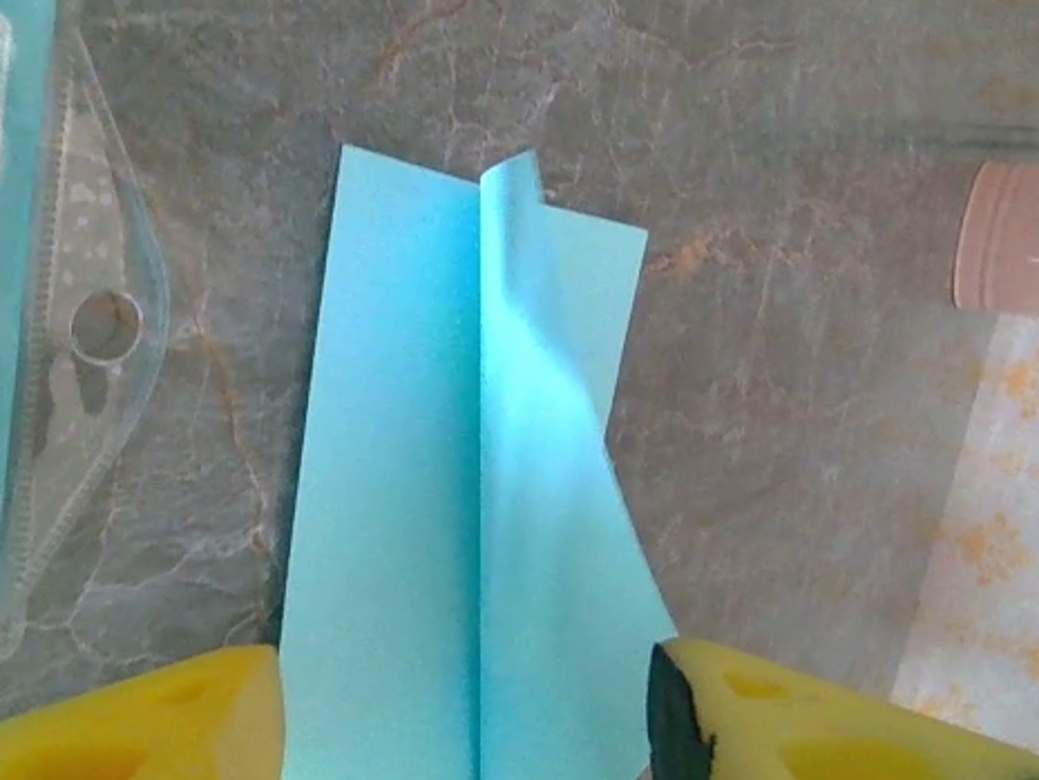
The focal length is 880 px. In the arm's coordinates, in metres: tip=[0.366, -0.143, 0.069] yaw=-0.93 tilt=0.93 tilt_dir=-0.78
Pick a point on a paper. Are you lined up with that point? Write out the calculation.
Paper: pixel (477, 617)
Where the gripper would land if it went straight down: (164, 533)
Gap right in the picture: about 0.063 m
Gap up in the picture: about -0.047 m
Picture right, in the arm's axes = (cos(yaw), sin(yaw)) = (cos(-0.93), sin(-0.93)) = (0.598, -0.802)
Picture up, in the arm's axes = (-sin(yaw), cos(yaw)) = (0.802, 0.598)
Move = gap right * picture right + gap up * picture up = 0.063 * (0.598, -0.802) + (-0.047) * (0.802, 0.598) = (0.000, -0.079) m
New position = tip + move = (0.366, -0.143) + (0.000, -0.079) = (0.366, -0.222) m
Length of the move = sqrt(0.000^2 + (-0.079)^2) = 0.079 m
Lined up (within 0.02 m)? 0.079 >= 0.02, so no
